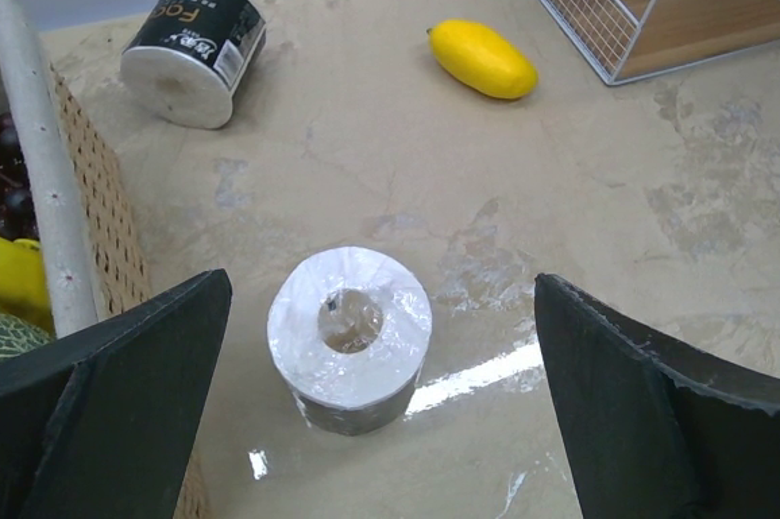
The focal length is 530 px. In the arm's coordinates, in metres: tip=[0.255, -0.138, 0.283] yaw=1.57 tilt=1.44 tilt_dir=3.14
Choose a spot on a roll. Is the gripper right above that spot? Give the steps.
Roll: at (348, 330)
Going straight down, the gripper lands at: (377, 446)
Offset right in the picture: about -0.019 m
Offset up in the picture: about 0.047 m
Picture right, in the arm's axes = (cos(yaw), sin(yaw)) = (cos(1.57), sin(1.57)) = (0.001, 1.000)
Picture up, in the arm's axes = (-sin(yaw), cos(yaw)) = (-1.000, 0.001)
Move = offset right * picture right + offset up * picture up = -0.019 * (0.001, 1.000) + 0.047 * (-1.000, 0.001) = (-0.047, -0.019) m
New position = tip + move = (0.255, -0.138) + (-0.047, -0.019) = (0.208, -0.157) m
Distance to move = sqrt((-0.047)^2 + (-0.019)^2) = 0.051 m
Lined up (within 0.02 m)? 0.051 >= 0.02, so no
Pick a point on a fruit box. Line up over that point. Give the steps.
Fruit box: at (96, 272)
Going straight down, the gripper lands at: (377, 446)
Offset right in the picture: about -0.147 m
Offset up in the picture: about 0.057 m
Picture right, in the arm's axes = (cos(yaw), sin(yaw)) = (cos(1.57), sin(1.57)) = (0.001, 1.000)
Picture up, in the arm's axes = (-sin(yaw), cos(yaw)) = (-1.000, 0.001)
Move = offset right * picture right + offset up * picture up = -0.147 * (0.001, 1.000) + 0.057 * (-1.000, 0.001) = (-0.057, -0.147) m
New position = tip + move = (0.255, -0.138) + (-0.057, -0.147) = (0.198, -0.285) m
Distance to move = sqrt((-0.057)^2 + (-0.147)^2) = 0.158 m
Lined up before the move (within 0.02 m)? 0.158 >= 0.02, so no
